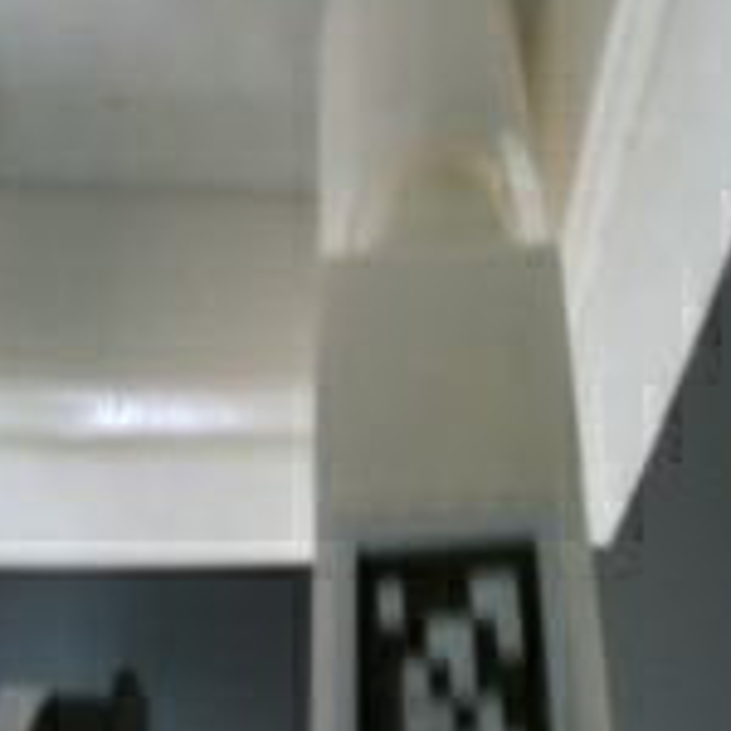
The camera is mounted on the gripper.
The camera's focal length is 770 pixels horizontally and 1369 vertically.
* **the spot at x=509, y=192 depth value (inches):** 4.1
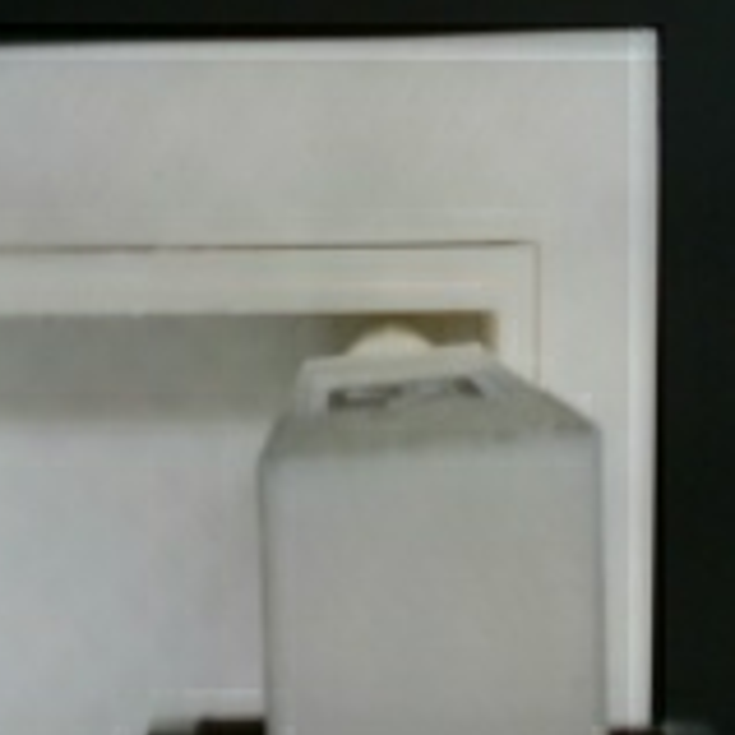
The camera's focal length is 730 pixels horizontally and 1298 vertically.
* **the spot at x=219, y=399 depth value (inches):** 6.2
